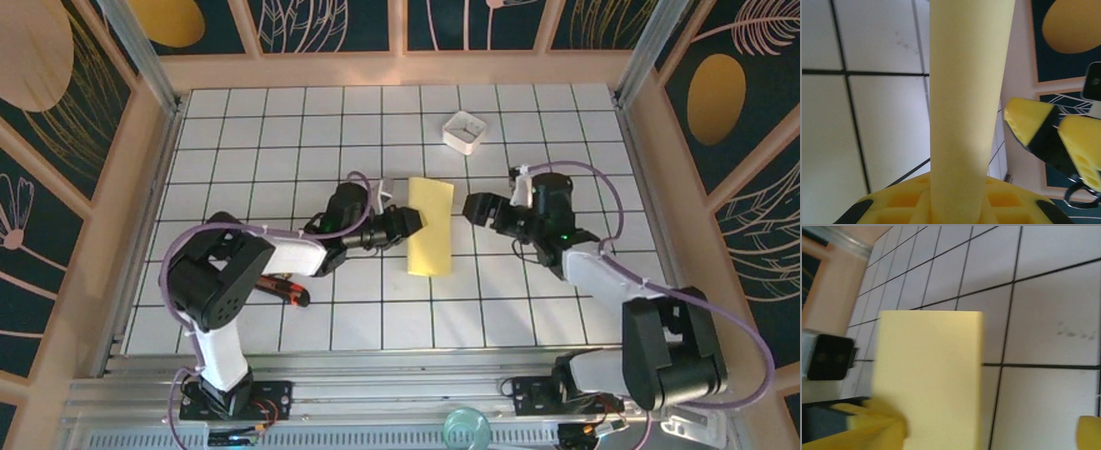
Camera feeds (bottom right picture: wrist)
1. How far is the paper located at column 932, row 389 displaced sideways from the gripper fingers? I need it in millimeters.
39 mm to the left
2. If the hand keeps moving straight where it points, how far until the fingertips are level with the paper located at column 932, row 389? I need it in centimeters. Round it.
roughly 6 cm
